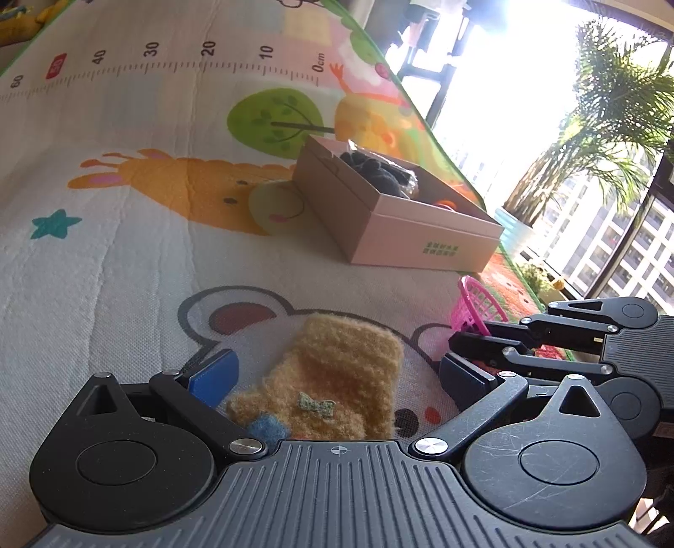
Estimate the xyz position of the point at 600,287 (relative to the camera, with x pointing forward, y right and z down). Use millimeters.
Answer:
(1489, 1676, 55)

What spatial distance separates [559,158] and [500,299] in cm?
172.6

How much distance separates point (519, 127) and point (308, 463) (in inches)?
104.87

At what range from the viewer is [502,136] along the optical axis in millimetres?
2104

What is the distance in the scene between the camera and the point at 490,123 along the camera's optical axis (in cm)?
215.8

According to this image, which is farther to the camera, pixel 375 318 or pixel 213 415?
pixel 375 318

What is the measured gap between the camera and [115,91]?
0.336m

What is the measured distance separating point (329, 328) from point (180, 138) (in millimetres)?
401

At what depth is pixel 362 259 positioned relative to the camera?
27.8 centimetres

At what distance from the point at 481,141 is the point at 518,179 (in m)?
0.789

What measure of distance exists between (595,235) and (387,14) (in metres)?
1.786

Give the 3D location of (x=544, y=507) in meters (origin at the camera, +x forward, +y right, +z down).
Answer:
(0.035, 0.037, 0.041)

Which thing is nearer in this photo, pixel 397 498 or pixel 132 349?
pixel 397 498

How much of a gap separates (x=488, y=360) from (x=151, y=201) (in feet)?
0.976

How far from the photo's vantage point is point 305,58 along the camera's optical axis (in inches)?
18.30

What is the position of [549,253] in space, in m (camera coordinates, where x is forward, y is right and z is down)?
(1.835, 1.482, -0.176)

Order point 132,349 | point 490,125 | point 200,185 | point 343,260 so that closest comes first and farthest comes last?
1. point 132,349
2. point 343,260
3. point 200,185
4. point 490,125

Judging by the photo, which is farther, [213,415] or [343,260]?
[343,260]

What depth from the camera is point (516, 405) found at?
79 millimetres

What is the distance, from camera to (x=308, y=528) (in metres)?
0.038

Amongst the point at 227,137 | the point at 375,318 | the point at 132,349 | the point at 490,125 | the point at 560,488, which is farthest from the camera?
the point at 490,125

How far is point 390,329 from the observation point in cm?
22.4

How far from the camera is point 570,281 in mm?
1711
